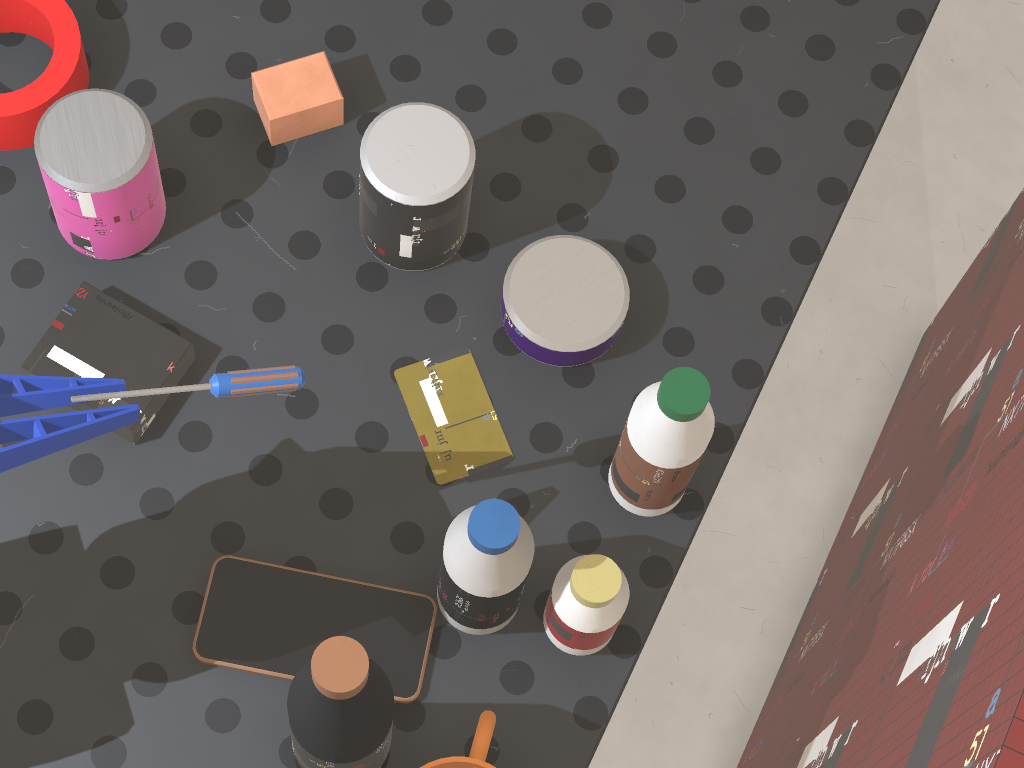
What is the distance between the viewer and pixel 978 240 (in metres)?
2.176

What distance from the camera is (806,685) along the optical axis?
5.535 feet

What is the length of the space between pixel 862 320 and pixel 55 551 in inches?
42.07

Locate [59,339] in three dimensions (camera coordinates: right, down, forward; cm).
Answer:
(-29.4, -2.9, 133.0)

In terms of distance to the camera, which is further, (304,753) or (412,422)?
(412,422)

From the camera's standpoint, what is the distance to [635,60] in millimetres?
1468

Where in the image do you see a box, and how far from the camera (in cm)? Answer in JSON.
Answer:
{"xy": [113, 352], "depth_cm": 132.9}

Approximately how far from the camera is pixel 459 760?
1.202 meters

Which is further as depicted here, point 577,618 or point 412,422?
point 412,422

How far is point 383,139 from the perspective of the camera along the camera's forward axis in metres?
1.307

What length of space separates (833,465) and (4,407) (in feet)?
3.863

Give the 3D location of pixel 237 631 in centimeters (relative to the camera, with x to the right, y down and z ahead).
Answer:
(-17.3, 15.6, 129.0)

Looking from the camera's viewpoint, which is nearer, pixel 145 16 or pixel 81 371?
pixel 81 371

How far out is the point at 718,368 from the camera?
1387 mm

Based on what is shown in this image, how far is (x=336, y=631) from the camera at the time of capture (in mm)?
1294

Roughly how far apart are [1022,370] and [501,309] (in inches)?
13.49

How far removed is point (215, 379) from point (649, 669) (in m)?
0.976

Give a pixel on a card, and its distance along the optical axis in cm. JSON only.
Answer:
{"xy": [453, 415], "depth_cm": 136.0}

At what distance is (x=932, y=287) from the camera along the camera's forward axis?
2153 millimetres
